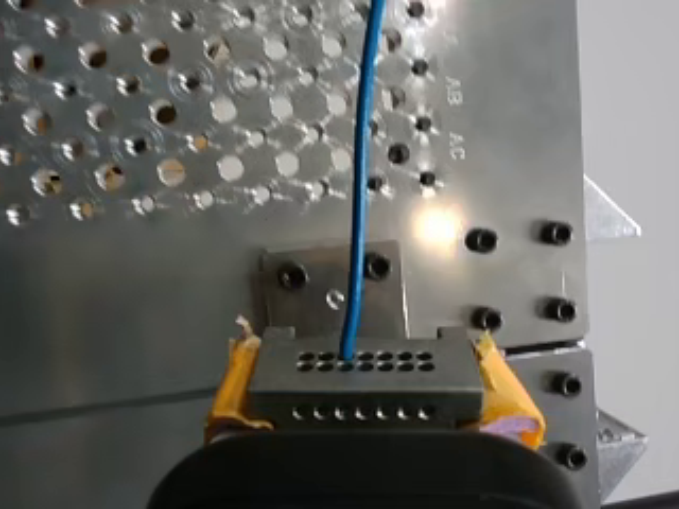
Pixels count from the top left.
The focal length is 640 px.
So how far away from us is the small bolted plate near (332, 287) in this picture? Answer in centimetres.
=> 22.7 cm
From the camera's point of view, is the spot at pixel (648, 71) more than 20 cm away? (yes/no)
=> yes
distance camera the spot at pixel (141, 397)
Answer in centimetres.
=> 22.5 cm
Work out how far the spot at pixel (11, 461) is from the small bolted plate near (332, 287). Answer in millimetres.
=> 125 mm
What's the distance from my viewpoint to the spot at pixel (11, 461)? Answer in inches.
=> 8.7 in
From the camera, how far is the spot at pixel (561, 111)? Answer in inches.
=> 9.5 in
